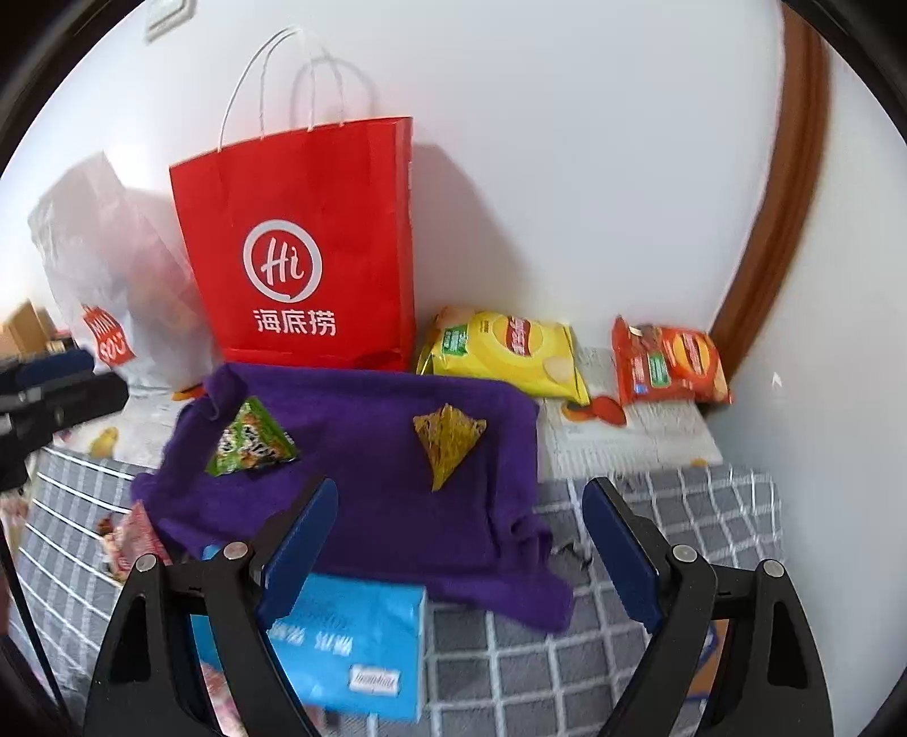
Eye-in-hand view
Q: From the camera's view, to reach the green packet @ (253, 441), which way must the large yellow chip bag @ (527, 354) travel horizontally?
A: left
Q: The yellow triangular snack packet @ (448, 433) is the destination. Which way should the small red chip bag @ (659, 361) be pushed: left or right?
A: left
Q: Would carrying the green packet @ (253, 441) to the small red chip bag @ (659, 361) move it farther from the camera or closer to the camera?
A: farther
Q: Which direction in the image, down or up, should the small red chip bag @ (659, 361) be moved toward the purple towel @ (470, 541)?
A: down
